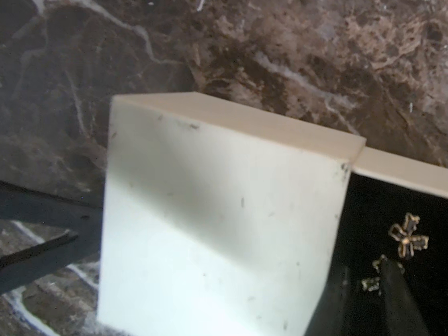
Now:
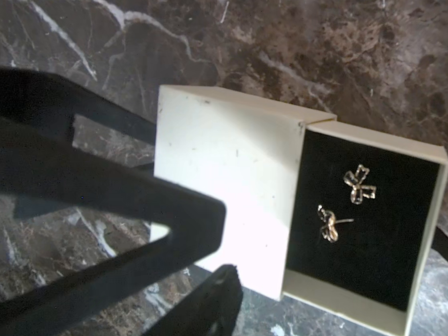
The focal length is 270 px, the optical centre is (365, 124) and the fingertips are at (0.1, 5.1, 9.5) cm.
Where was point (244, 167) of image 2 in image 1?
[254, 222]
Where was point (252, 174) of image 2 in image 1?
[267, 233]
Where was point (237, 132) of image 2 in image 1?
[243, 172]
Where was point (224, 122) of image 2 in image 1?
[222, 157]
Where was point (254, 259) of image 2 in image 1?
out of view
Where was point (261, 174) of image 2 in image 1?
[280, 232]
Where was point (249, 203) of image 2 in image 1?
[261, 272]
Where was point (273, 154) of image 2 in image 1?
[299, 205]
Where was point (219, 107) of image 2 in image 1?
[214, 136]
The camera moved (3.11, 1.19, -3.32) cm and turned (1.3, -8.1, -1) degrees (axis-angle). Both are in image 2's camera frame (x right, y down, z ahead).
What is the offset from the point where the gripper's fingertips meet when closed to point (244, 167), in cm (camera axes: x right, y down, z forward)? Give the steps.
Match in image 1: (254, 222)
Lens distortion: small
With the camera's turn undone = (254, 222) rotated by (-1.3, 8.1, 1) degrees = (294, 223)
Shift in y = 223 - 167 = 56 px
Pixels from centre = 223 - 124 = 99 px
Depth = (focal length * move down - pixels from centre * move ahead) / shift = (270 * 1.19 - 99 * (-3.32)) / 56 = (321.3 - (-328.68)) / 56 = 649.98 / 56 = 11.6 cm
Right of the camera = (x - centre x) * depth / focal length = (244 - 365) * 11.6 / 270 = -5.2 cm
Down from the camera = (y - centre y) * depth / focal length = (167 - 124) * 11.6 / 270 = 1.8 cm
From the fingertips = (right, down, depth) - fingertips = (-5.2, 1.8, 11.6) - (0.1, 5.1, 9.5) = (-5.3, -3.3, 2.1) cm
Would the fingertips close on that exact spot? no
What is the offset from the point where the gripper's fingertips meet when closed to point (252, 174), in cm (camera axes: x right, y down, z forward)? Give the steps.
Match in image 1: (267, 233)
Lens distortion: small
With the camera's turn undone = (267, 233) rotated by (-1.3, 8.1, 1) degrees = (306, 234)
Shift in y = 234 - 174 = 60 px
Pixels from centre = 234 - 124 = 110 px
Depth = (focal length * move down - pixels from centre * move ahead) / shift = (270 * 1.19 - 110 * (-3.32)) / 60 = (321.3 - (-365.2)) / 60 = 686.5 / 60 = 11.4 cm
Right of the camera = (x - centre x) * depth / focal length = (252 - 365) * 11.4 / 270 = -4.8 cm
Down from the camera = (y - centre y) * depth / focal length = (174 - 124) * 11.4 / 270 = 2.1 cm
From the fingertips = (right, down, depth) - fingertips = (-4.8, 2.1, 11.4) - (0.1, 5.1, 9.5) = (-4.9, -3.0, 1.9) cm
Would the fingertips close on that exact spot? no
